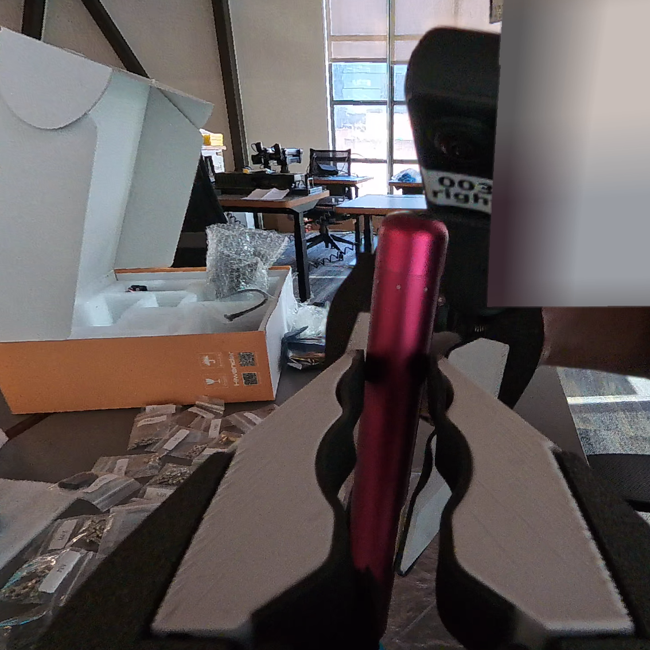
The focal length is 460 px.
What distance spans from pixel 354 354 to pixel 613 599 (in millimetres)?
91

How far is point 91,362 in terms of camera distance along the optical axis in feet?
1.789

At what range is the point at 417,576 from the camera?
295 mm

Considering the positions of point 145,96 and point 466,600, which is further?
point 145,96

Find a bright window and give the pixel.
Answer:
[367, 90]

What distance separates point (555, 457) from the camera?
3.28 inches

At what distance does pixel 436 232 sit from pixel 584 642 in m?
0.098

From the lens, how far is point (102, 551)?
34.6 cm

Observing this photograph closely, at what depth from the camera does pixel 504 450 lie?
8.7cm

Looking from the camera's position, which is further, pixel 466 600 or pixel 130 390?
pixel 130 390

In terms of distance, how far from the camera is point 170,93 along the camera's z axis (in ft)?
2.457

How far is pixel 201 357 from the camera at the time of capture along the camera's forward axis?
539 mm

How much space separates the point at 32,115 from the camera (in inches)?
18.22

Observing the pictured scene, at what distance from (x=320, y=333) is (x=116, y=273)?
351 millimetres

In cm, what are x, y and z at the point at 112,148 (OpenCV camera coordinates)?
(-26.0, -21.3, 70.1)

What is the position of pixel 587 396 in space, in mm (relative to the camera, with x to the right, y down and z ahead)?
(1265, 350, 2004)

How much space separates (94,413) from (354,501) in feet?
1.598

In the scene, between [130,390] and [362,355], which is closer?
[362,355]
